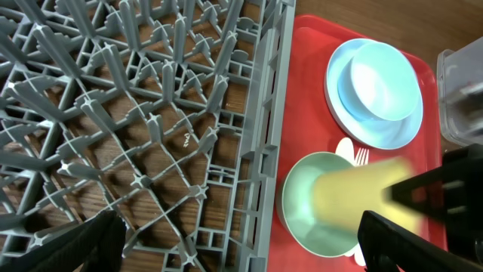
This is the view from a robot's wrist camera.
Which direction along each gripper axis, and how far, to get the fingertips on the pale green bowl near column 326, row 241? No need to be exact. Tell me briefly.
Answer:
It's 10 centimeters right, 17 centimeters down and 14 centimeters forward.
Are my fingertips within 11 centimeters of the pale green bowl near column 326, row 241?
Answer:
No.
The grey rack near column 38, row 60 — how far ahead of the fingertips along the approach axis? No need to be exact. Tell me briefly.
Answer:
20 centimeters.
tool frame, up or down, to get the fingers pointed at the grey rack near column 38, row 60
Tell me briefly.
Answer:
Move up.
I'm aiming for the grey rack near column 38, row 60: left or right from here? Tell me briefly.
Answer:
I'd say left.
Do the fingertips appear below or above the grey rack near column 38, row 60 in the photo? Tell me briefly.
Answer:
The fingertips appear below the grey rack near column 38, row 60 in the photo.
